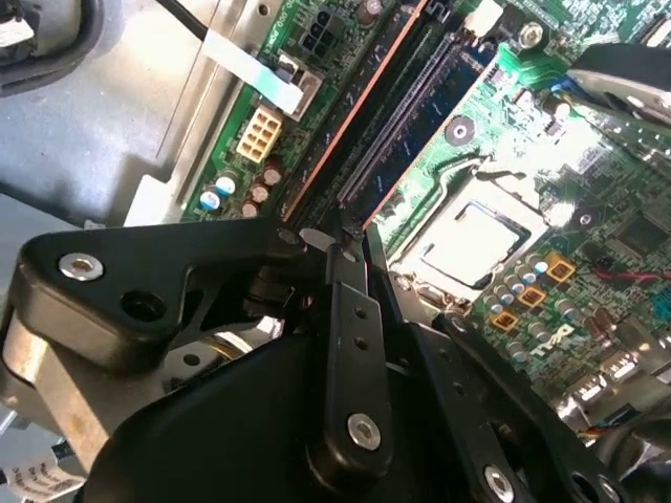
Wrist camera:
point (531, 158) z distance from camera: 6.7 inches.
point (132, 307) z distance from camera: 2.8 inches.
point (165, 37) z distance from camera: 6.3 inches.
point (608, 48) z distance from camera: 4.6 inches.
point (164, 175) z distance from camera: 7.4 inches.
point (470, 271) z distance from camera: 7.7 inches.
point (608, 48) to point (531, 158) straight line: 2.2 inches.
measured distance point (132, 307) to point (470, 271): 6.3 inches.
